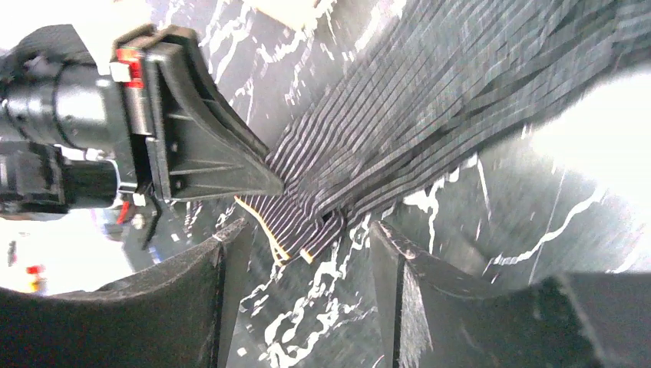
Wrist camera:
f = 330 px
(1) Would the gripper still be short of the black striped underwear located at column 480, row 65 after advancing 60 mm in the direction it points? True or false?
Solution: True
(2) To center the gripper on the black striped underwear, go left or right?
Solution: right
